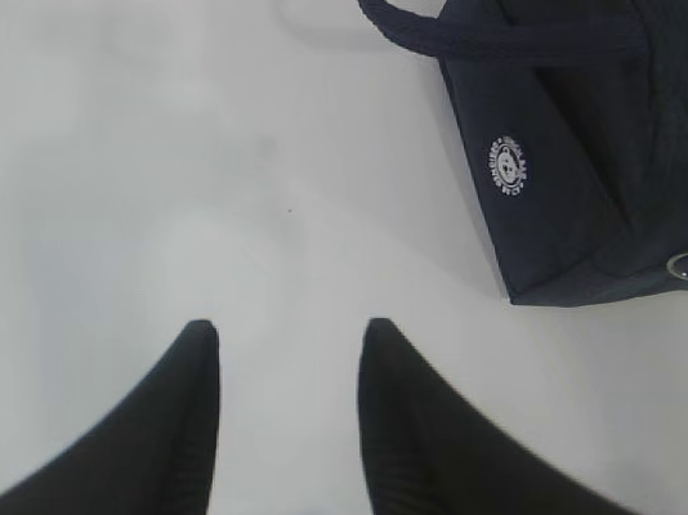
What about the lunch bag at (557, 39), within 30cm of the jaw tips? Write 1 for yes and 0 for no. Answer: 1
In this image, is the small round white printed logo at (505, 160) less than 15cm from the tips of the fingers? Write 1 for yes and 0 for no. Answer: 0
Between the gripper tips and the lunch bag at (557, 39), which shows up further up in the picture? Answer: the lunch bag at (557, 39)
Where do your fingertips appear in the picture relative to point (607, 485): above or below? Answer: above
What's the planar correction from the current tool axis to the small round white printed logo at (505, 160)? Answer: 12.7cm to the right, then 3.7cm down
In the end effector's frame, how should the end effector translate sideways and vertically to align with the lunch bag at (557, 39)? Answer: 10.6cm to the right, then 4.1cm up
